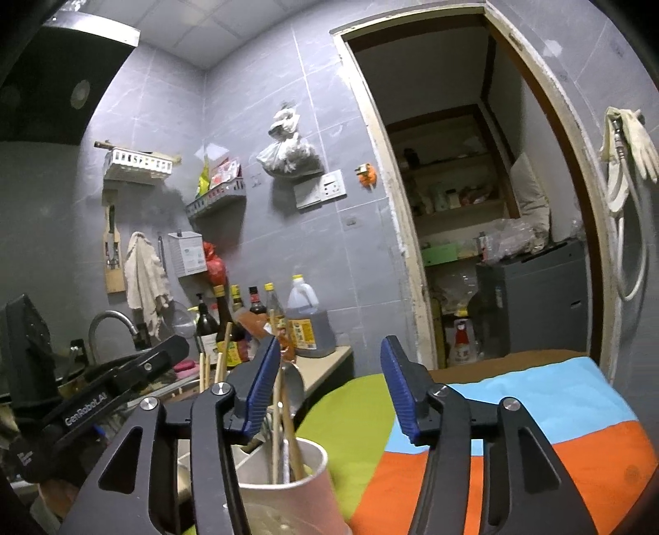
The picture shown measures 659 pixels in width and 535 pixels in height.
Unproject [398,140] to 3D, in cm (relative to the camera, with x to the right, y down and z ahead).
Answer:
(60.6, -114.1, 187.4)

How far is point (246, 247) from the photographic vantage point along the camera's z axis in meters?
0.923

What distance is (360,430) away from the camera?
316mm

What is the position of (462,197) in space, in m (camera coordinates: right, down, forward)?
(1.061, -0.605, 1.714)

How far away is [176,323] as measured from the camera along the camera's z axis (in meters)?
0.778

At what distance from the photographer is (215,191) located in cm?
82.7

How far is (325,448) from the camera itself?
0.938 feet

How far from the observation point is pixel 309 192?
79.0cm

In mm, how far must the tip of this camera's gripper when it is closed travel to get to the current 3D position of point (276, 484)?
129

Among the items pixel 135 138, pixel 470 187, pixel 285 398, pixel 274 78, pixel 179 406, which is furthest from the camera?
pixel 470 187

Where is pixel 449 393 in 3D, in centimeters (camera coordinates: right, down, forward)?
(4.6, 4.5, 8.0)

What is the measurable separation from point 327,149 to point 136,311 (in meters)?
0.819

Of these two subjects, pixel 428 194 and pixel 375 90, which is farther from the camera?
pixel 428 194

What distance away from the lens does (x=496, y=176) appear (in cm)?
152.7

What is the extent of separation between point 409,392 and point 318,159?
0.786 m

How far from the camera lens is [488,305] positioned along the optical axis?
3.793 ft

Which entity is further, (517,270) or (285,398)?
(517,270)

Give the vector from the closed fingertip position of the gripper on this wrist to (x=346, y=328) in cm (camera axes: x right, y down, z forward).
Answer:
(5.9, 13.1, 65.6)

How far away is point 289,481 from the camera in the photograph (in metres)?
0.143

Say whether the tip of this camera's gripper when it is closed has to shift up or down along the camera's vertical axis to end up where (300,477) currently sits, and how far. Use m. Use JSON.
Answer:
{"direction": "down", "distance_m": 0.119}

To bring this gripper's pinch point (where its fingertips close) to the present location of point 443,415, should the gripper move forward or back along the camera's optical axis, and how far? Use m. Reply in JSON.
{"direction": "back", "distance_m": 0.059}

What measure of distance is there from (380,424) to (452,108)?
2273 mm

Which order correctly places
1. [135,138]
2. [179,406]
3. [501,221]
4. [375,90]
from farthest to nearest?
[375,90] → [501,221] → [135,138] → [179,406]

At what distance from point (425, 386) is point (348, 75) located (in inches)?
38.88

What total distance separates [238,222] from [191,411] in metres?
0.947

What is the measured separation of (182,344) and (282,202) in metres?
0.730

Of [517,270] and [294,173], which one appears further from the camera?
[517,270]
